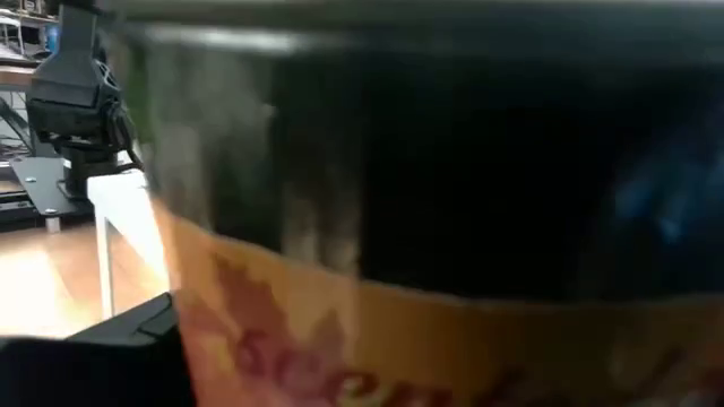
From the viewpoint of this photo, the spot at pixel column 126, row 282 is 13.9 inches away.
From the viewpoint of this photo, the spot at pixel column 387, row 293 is 2.5 inches away.
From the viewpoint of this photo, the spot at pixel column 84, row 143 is 17.1 inches away.
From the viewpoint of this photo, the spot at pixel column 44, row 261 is 14.0 inches away.
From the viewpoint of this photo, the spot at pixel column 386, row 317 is 2.5 inches away.
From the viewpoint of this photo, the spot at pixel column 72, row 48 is 16.0 inches away.
